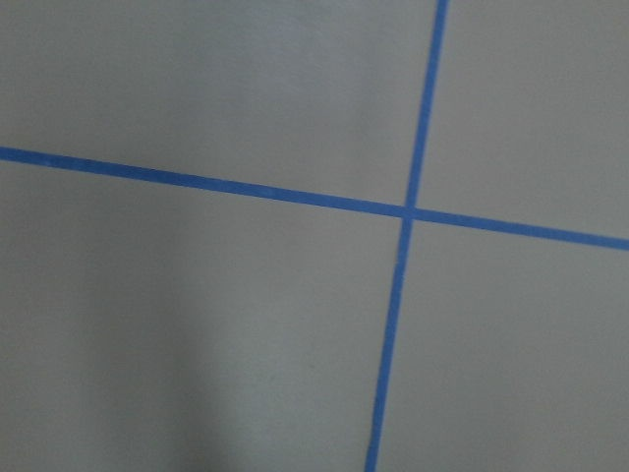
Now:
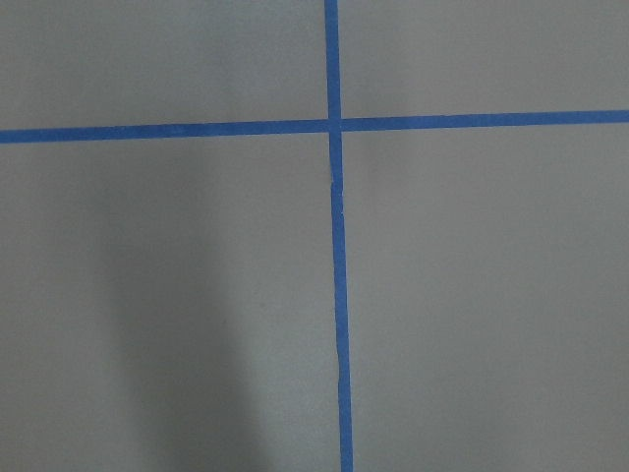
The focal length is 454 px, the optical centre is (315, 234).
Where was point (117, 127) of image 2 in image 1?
[212, 177]
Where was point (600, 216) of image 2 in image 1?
[617, 333]
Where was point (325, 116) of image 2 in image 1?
[402, 203]
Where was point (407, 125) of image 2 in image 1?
[471, 224]
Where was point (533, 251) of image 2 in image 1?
[557, 354]
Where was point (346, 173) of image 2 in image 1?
[410, 257]
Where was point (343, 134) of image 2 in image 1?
[414, 221]
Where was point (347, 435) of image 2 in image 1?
out of view
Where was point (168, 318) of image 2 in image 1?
[222, 364]
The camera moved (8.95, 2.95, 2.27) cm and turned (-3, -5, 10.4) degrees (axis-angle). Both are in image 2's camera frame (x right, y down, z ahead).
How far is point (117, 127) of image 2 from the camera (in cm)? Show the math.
Match in image 1: (212, 177)
Lens distortion: small
Without the rotation = (212, 177) rotated by (3, 5, -10.4) degrees = (242, 170)
Disparity in x = 242 - 117 = 125 px
Pixels from centre = 242 - 315 = -73 px
Depth = (focal length * move right - pixels from centre * move ahead) / disparity = (454 * 8.95 - (-73) * 2.27) / 125 = (4063.3 - (-165.71)) / 125 = 4229.01 / 125 = 33.8 cm
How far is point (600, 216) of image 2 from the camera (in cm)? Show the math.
Match in image 1: (617, 333)
Lens distortion: small
Without the rotation = (617, 333) rotated by (3, 5, -10.4) degrees = (687, 251)
Disparity in x = 687 - 600 = 87 px
Pixels from centre = 687 - 315 = 372 px
Depth = (focal length * move right - pixels from centre * move ahead) / disparity = (454 * 8.95 - 372 * 2.27) / 87 = (4063.3 - 844.44) / 87 = 3218.86 / 87 = 37.0 cm
